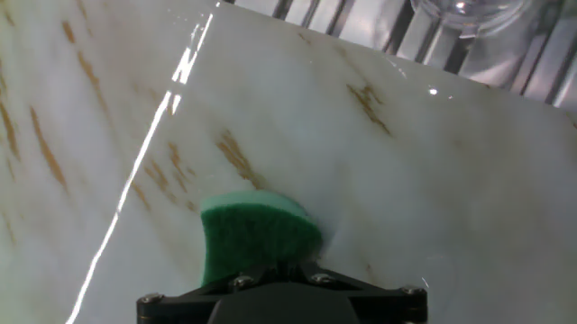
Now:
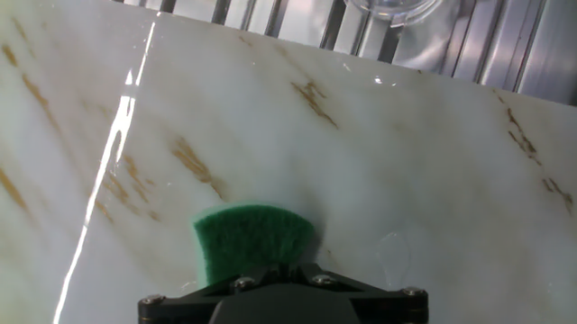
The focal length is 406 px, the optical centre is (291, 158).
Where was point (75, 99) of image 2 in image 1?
[126, 81]
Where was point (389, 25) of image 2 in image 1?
[459, 36]
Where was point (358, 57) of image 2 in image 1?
[423, 64]
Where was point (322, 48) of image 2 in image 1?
[384, 52]
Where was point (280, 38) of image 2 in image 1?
[342, 38]
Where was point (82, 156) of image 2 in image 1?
[126, 138]
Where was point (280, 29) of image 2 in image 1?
[342, 29]
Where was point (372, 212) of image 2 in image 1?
[420, 231]
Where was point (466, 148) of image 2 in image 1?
[532, 173]
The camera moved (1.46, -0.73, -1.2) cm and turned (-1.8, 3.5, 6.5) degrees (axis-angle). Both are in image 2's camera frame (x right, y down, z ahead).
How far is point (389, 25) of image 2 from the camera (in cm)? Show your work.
In image 1: (459, 36)
Lens distortion: small
Without the rotation = (459, 36) rotated by (1.8, -3.5, -6.5) degrees = (417, 8)
Disparity in x = 417 − 389 = 28 px
Pixels from centre = 417 − 291 = 126 px
Depth = (focal length × move right − pixels from centre × move ahead) ÷ disparity = (406 × 1.46 − 126 × (-1.2)) ÷ 28 = (592.76 − (-151.2)) ÷ 28 = 743.96 ÷ 28 = 26.6 cm
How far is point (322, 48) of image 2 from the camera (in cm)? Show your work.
In image 1: (384, 52)
Lens distortion: small
Without the rotation = (384, 52) rotated by (1.8, -3.5, -6.5) degrees = (346, 31)
Disparity in x = 346 − 322 = 24 px
Pixels from centre = 346 − 291 = 55 px
Depth = (focal length × move right − pixels from centre × move ahead) ÷ disparity = (406 × 1.46 − 55 × (-1.2)) ÷ 24 = (592.76 − (-66)) ÷ 24 = 658.76 ÷ 24 = 27.4 cm
